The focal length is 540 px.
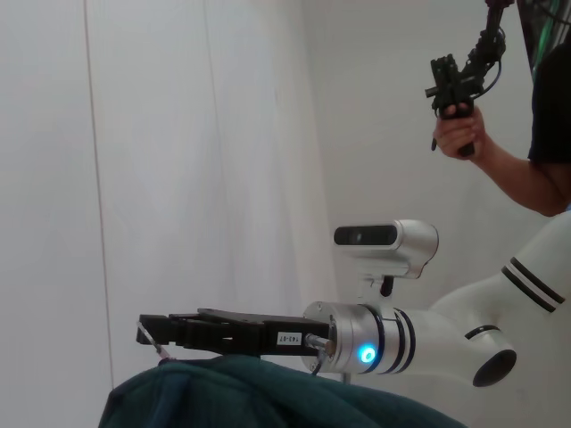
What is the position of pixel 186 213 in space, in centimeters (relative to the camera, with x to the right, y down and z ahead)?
(-14.8, -0.5, 86.7)

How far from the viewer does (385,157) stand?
5.150 feet

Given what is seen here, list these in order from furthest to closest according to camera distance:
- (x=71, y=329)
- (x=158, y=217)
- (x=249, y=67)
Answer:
(x=249, y=67)
(x=158, y=217)
(x=71, y=329)

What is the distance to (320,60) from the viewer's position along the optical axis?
168.4 centimetres

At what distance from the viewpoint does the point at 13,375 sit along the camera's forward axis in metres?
0.528

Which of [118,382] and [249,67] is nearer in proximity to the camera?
[118,382]

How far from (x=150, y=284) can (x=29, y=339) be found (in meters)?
0.212

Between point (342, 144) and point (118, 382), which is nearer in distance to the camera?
point (118, 382)

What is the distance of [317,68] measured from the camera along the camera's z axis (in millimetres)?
1684

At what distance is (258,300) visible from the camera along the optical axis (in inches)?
41.67

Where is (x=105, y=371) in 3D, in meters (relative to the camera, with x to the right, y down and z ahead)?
(-0.205, 0.183, 0.646)

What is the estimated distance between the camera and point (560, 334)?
4.488 feet

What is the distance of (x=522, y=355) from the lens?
139.0 centimetres

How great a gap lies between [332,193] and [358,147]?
0.512 ft

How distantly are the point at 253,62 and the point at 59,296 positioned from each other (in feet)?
2.656

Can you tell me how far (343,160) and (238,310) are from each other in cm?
76.9

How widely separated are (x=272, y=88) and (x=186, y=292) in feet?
2.238

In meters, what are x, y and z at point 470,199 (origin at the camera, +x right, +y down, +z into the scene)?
(0.514, -0.046, 1.474)

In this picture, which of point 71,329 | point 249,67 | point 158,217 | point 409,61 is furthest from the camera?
point 409,61

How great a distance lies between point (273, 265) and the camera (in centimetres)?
115.8

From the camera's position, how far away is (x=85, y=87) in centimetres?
69.4

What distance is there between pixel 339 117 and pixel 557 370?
0.894 m
